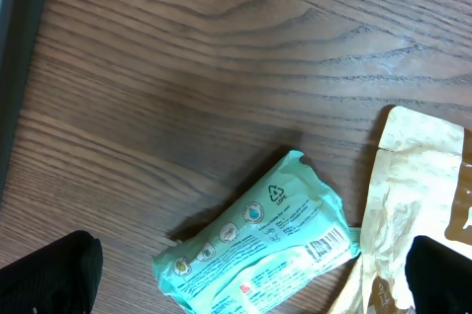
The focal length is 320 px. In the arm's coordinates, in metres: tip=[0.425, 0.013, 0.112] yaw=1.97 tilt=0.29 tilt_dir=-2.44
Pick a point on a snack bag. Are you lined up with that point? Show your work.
Snack bag: at (467, 192)
Spot straight below the gripper: (264, 157)
Gap right in the picture ≈ 0.110 m
Gap up in the picture ≈ -0.009 m
Picture right, in the arm's axes = (cos(yaw), sin(yaw)) = (cos(1.97), sin(1.97)) = (-0.389, 0.921)
Picture up, in the arm's axes = (-sin(yaw), cos(yaw)) = (-0.921, -0.389)
Move = gap right × picture right + gap up × picture up = 0.110 × (-0.389, 0.921) + (-0.009) × (-0.921, -0.389) = (-0.035, 0.105) m
New position = tip + move = (0.425, 0.013) + (-0.035, 0.105) = (0.390, 0.118) m
Distance to move = √((-0.035)² + 0.105²) = 0.111 m
Lined up (within 0.02 m)? 0.111 ≥ 0.02, so no
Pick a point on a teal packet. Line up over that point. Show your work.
Teal packet: at (280, 238)
Spot straight below the gripper: (264, 157)
Gap right in the picture ≈ 0.012 m
Gap up in the picture ≈ -0.044 m
Picture right, in the arm's axes = (cos(yaw), sin(yaw)) = (cos(1.97), sin(1.97)) = (-0.389, 0.921)
Picture up, in the arm's axes = (-sin(yaw), cos(yaw)) = (-0.921, -0.389)
Move = gap right × picture right + gap up × picture up = 0.012 × (-0.389, 0.921) + (-0.044) × (-0.921, -0.389) = (0.036, 0.028) m
New position = tip + move = (0.425, 0.013) + (0.036, 0.028) = (0.461, 0.041) m
Distance to move = √(0.036² + 0.028²) = 0.046 m
Already lined up (within 0.02 m)? 0.046 ≥ 0.02, so no
